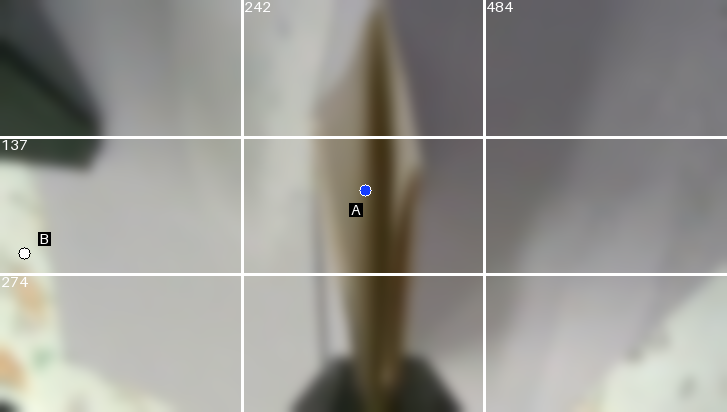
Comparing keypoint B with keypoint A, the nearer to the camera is keypoint A.
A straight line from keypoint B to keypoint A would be 16.3 centimeters long.
